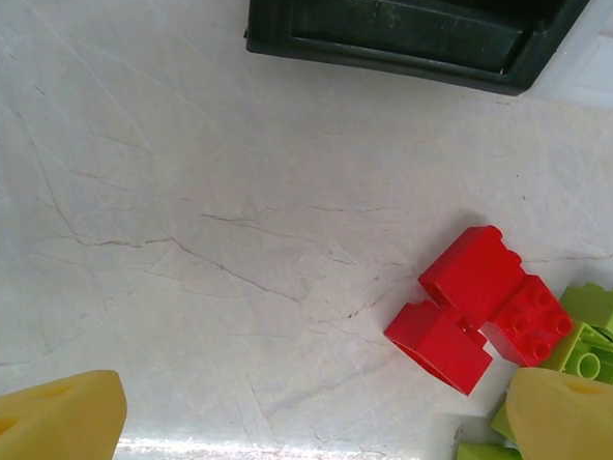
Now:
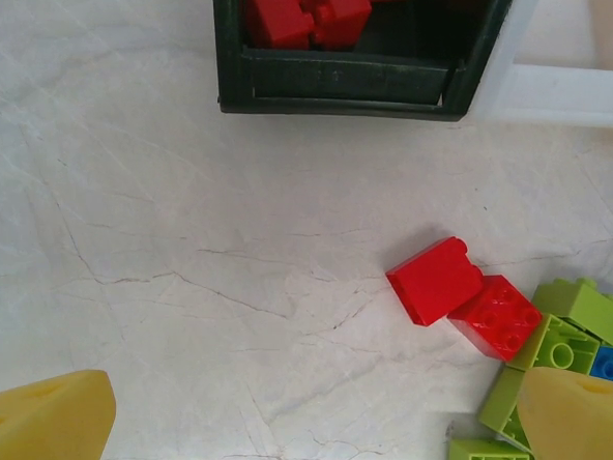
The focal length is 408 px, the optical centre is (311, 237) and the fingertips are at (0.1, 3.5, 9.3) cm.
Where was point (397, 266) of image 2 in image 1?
[424, 253]
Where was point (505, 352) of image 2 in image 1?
[532, 360]
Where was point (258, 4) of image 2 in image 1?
out of view
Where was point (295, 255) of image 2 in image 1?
[313, 231]
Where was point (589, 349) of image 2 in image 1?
out of view
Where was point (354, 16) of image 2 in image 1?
out of view
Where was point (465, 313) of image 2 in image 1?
[494, 313]
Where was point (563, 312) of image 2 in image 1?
[599, 321]
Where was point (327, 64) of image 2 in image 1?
[385, 6]
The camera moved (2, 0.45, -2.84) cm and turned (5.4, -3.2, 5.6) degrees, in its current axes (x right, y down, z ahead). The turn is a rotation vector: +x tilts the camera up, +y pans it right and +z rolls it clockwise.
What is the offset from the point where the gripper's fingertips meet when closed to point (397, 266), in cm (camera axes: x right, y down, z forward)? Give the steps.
In image 1: (424, 253)
Lens distortion: small
Corrected for the turn = (424, 253) rotated by (-5.4, 3.2, -5.6) degrees = (453, 280)
Shift in x = 453 − 397 = 56 px
Pixels from centre = 453 − 311 = 142 px
Depth = (focal length × move right − pixels from centre × move ahead) ÷ shift = (408 × 2 − 142 × (-2.84)) ÷ 56 = (816 − (-403.28)) ÷ 56 = 1219.28 ÷ 56 = 21.8 cm
Right of the camera = (x − centre x) × depth ÷ focal length = (397 − 311) × 21.8 ÷ 408 = 4.6 cm
Down from the camera = (y − centre y) × depth ÷ focal length = (266 − 237) × 21.8 ÷ 408 = 1.5 cm
Offset = (right, down, depth) − fingertips = (4.6, 1.5, 21.8) − (0.1, 3.5, 9.3) = (4.5, -2.0, 12.5) cm
Is that point where the fingertips would close? no
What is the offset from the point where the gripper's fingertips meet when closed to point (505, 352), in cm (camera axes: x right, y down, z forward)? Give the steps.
In image 1: (532, 360)
Lens distortion: small
Corrected for the turn = (532, 360) rotated by (-5.4, 3.2, -5.6) degrees = (584, 383)
Shift in x = 584 − 505 = 79 px
Pixels from centre = 584 − 311 = 273 px
Depth = (focal length × move right − pixels from centre × move ahead) ÷ shift = (408 × 2 − 273 × (-2.84)) ÷ 79 = (816 − (-775.32)) ÷ 79 = 1591.32 ÷ 79 = 20.1 cm
Right of the camera = (x − centre x) × depth ÷ focal length = (505 − 311) × 20.1 ÷ 408 = 9.6 cm
Down from the camera = (y − centre y) × depth ÷ focal length = (352 − 237) × 20.1 ÷ 408 = 5.7 cm
Offset = (right, down, depth) − fingertips = (9.6, 5.7, 20.1) − (0.1, 3.5, 9.3) = (9.5, 2.2, 10.8) cm
Is that point where the fingertips would close? no
